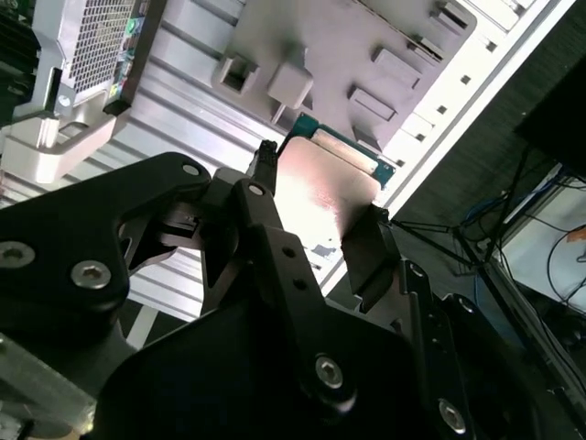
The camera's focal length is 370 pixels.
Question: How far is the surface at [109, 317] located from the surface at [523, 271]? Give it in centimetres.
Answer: Straight line: 170.1 cm.

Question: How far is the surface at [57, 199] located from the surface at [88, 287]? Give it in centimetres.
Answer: Straight line: 2.4 cm.

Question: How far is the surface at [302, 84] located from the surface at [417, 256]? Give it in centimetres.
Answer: Straight line: 144.6 cm.

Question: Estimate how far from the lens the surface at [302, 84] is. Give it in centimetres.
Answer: Maybe 27.7 cm.

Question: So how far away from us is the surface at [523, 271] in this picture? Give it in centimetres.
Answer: It's 144.9 cm away.

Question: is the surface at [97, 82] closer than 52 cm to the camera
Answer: Yes.

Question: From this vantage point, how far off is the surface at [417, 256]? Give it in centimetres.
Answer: It's roughly 159.1 cm from the lens.

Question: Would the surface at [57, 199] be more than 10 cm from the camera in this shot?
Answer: No.

